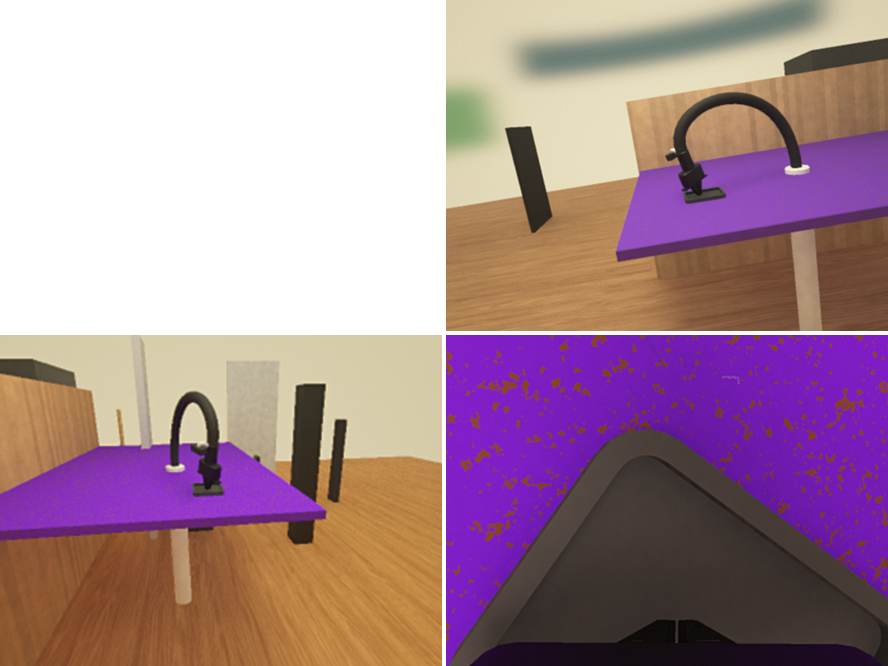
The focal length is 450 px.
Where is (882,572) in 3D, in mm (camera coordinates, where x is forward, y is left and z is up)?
(178, -87, -29)

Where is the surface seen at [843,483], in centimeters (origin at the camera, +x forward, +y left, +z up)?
(17.0, -6.7, 0.7)

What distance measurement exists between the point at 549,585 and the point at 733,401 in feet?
0.29

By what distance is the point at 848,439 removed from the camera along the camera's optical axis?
0.553ft

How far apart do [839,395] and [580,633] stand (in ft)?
0.41

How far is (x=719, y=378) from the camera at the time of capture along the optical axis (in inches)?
6.08

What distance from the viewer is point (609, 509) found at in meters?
0.15

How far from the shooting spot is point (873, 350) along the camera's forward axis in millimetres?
167

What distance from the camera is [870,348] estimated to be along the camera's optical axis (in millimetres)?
167

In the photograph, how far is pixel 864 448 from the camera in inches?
6.72

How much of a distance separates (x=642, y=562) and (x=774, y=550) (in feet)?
0.16

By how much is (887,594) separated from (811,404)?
8.4 cm

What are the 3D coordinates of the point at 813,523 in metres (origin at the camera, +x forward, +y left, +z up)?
(0.169, -0.056, -0.009)

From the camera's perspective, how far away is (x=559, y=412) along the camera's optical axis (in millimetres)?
143

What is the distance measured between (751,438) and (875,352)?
0.195ft

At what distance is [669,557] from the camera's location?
15.3 cm

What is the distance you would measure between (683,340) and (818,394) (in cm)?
5.4

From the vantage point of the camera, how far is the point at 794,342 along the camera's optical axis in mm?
160
